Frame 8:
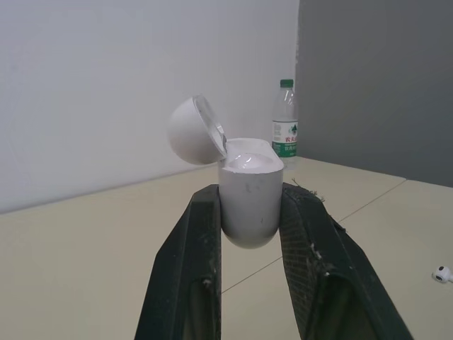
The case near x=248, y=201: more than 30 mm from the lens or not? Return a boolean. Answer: True
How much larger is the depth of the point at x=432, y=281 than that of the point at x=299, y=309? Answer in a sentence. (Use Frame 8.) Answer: It's 221 mm farther away.
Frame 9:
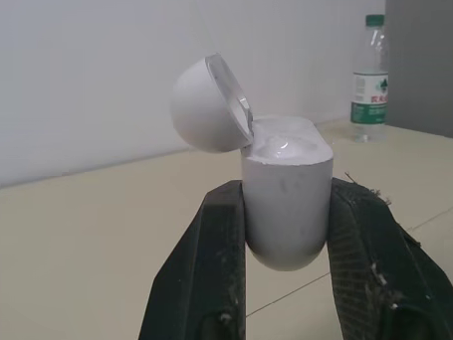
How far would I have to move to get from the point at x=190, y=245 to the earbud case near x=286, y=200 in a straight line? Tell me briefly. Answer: Somewhere around 22 mm.
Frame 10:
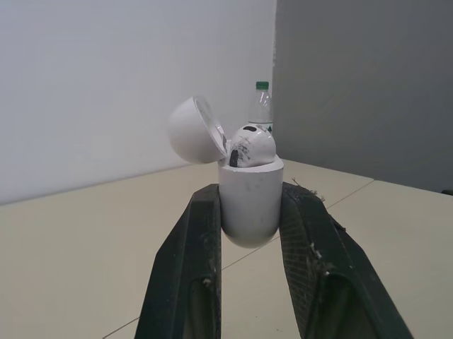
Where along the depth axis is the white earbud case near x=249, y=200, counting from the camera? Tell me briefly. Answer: Estimated at 81 mm.
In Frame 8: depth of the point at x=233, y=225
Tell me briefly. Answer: Around 86 mm.
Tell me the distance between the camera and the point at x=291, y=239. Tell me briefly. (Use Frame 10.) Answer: Somewhere near 77 mm.
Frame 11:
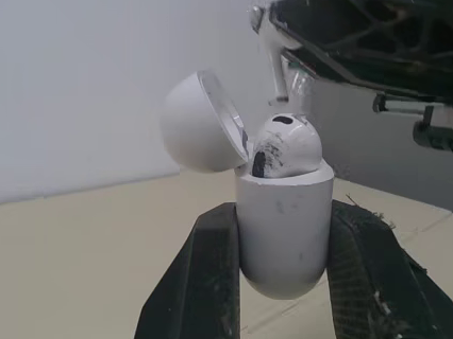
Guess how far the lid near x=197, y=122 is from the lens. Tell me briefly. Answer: Close to 80 mm.
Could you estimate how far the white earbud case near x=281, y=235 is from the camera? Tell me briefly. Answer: Somewhere near 81 mm.
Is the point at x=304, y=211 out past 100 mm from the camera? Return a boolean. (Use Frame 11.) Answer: False
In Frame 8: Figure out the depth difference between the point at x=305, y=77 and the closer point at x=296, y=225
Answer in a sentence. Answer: It's 776 mm deeper.
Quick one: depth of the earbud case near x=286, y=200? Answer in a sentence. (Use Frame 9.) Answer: The depth is 81 mm.
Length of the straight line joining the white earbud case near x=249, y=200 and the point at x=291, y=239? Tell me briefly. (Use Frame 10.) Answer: Approximately 16 mm.
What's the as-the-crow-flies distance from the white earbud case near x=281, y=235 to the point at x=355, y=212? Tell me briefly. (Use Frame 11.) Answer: About 17 mm.
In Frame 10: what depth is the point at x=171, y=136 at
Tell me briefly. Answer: Around 80 mm.
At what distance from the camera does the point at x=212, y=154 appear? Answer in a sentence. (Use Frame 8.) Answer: It's 81 mm away.
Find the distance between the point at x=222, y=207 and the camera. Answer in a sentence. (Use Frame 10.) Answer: The depth is 88 mm.
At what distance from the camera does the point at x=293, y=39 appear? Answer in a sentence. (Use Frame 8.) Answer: It's 843 mm away.
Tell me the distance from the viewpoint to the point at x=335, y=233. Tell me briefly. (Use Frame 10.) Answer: Roughly 67 mm from the viewpoint.
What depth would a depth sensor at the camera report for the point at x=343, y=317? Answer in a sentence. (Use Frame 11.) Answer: That's 75 mm.
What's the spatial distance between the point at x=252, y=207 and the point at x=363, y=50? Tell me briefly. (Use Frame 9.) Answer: Estimated: 655 mm.
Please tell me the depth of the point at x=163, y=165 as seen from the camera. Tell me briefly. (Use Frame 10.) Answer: Maybe 714 mm.
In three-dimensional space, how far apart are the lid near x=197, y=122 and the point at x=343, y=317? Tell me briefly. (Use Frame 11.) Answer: approx 45 mm
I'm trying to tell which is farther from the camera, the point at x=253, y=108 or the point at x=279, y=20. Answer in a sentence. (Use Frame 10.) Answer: The point at x=279, y=20, it's more distant.
